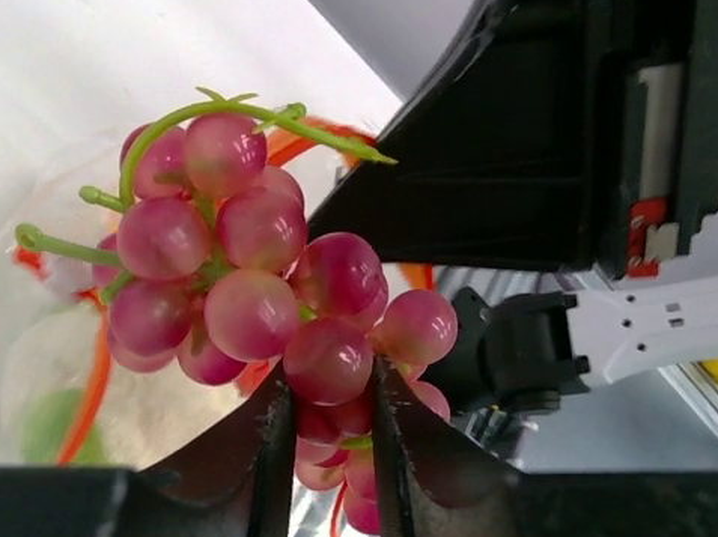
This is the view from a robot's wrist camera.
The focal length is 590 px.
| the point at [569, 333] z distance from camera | 42 cm |
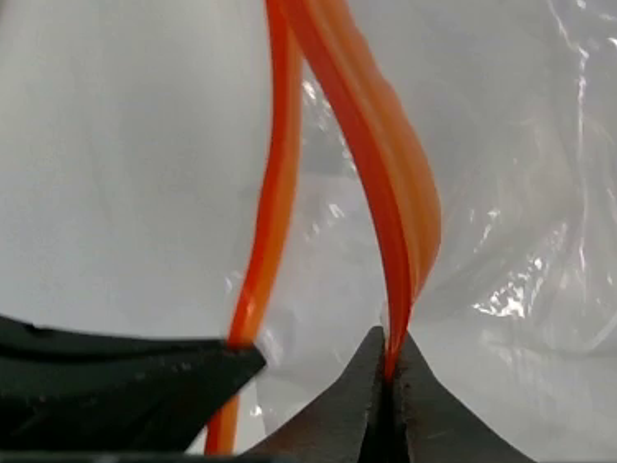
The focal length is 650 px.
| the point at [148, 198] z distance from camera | 45 cm |
